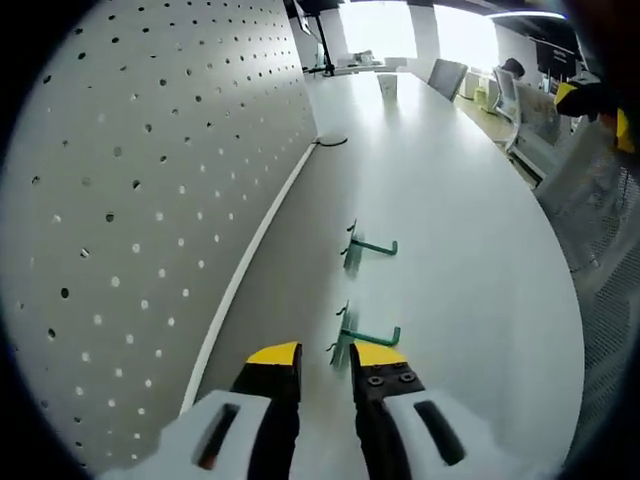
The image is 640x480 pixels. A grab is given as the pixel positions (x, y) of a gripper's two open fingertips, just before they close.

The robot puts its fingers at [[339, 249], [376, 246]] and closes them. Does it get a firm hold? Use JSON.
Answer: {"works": false, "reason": "slips"}

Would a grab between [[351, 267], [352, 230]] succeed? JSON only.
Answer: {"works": true}

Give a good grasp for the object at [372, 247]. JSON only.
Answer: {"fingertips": [[356, 262], [362, 235]]}

